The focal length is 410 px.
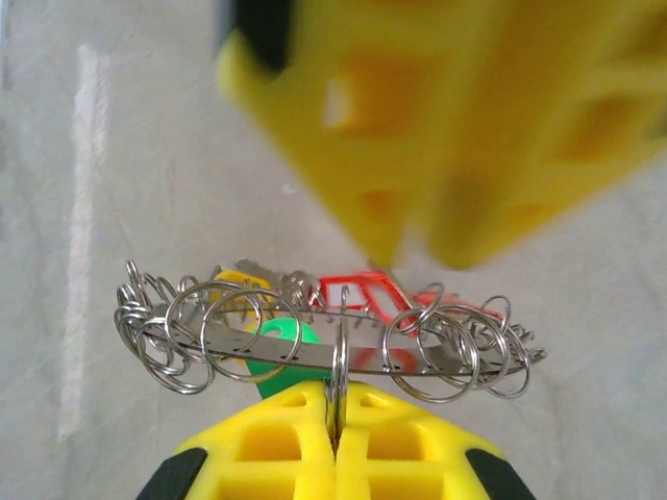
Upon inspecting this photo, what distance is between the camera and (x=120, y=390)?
0.234m

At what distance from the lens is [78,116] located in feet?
0.763

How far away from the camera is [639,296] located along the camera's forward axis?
0.307 metres

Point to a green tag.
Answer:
(285, 379)

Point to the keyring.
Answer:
[339, 375]

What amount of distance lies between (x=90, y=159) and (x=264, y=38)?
0.781 ft

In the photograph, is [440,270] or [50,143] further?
[440,270]

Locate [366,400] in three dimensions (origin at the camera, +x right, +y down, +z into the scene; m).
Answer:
(0.008, 0.030, 0.082)

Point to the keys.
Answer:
(314, 297)

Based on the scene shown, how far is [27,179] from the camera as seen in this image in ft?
0.744

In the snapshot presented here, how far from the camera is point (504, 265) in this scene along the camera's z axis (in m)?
0.285

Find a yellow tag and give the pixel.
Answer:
(238, 284)

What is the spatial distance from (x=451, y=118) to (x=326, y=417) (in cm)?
5.5

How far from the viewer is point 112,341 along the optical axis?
23.4 cm

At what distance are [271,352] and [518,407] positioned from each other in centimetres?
25.7

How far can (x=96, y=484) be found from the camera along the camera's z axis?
231 millimetres

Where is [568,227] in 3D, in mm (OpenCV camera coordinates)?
(175, -17, 296)

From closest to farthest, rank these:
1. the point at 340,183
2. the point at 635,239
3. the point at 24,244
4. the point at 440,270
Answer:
the point at 340,183 → the point at 24,244 → the point at 440,270 → the point at 635,239

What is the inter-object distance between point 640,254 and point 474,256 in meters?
0.323

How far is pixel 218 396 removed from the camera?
24.5 centimetres

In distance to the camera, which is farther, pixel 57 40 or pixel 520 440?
pixel 520 440

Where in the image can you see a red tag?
[360, 293]
